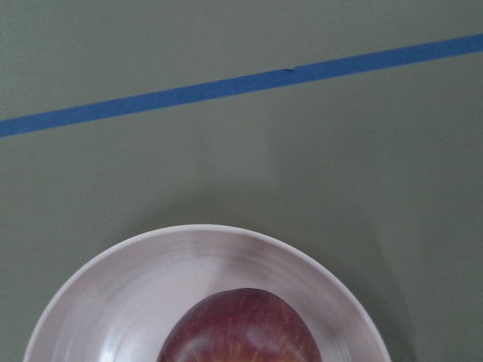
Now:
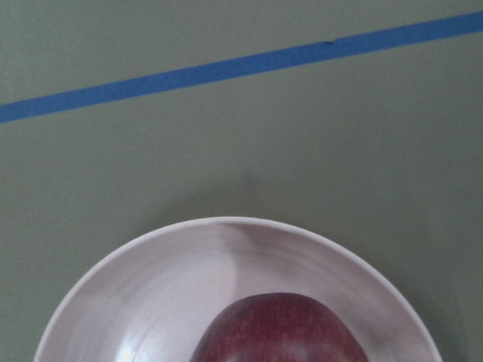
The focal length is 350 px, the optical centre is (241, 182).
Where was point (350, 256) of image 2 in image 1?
[306, 258]
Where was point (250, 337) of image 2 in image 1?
[215, 328]
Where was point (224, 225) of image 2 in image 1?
[196, 232]
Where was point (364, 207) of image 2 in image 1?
[321, 214]
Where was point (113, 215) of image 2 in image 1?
[97, 223]
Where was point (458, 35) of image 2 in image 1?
[402, 65]
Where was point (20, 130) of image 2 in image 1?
[11, 145]
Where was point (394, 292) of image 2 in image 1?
[343, 289]
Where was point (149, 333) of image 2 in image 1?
[130, 330]
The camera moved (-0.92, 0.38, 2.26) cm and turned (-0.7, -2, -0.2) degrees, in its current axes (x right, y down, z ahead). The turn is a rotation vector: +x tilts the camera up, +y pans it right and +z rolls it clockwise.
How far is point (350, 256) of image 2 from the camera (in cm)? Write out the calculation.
In image 1: (306, 258)
Lens distortion: small
With the camera's turn undone = (306, 258) rotated by (0.7, 2, 0.2) degrees = (318, 254)
Parallax in x = 318 - 350 = -32 px
Pixels from centre = 318 - 241 = 77 px
Depth = (focal length · move right - pixels from centre · move ahead) / parallax = (350 · (-0.92) - 77 · 2.26) / (-32) = (-322 - 174.02) / (-32) = -496.02 / (-32) = 15.5 cm
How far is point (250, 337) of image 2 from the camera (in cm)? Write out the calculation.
In image 1: (215, 328)
Lens distortion: small
With the camera's turn undone = (215, 328) rotated by (0.7, 2, 0.2) degrees = (227, 323)
Parallax in x = 227 - 250 = -23 px
Pixels from centre = 227 - 241 = -14 px
Depth = (focal length · move right - pixels from centre · move ahead) / parallax = (350 · (-0.92) - (-14) · 2.26) / (-23) = (-322 - (-31.64)) / (-23) = -290.36 / (-23) = 12.6 cm
